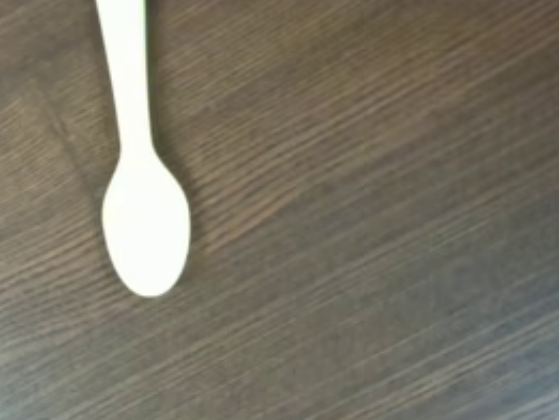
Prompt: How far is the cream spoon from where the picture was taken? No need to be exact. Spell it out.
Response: Twenty-six centimetres

